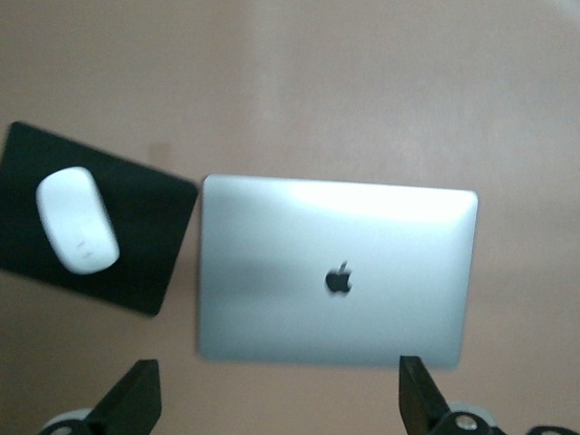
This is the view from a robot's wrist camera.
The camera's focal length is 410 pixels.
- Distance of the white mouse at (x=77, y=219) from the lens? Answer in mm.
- 428 millimeters
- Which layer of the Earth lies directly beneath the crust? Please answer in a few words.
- The mantle.
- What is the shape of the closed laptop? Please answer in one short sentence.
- The closed laptop is rectangular with rounded corners.
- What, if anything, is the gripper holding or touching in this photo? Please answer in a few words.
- Nothing; it appears empty.
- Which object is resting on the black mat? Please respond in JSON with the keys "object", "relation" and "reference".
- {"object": "white computer mouse", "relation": "on", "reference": "black mat"}
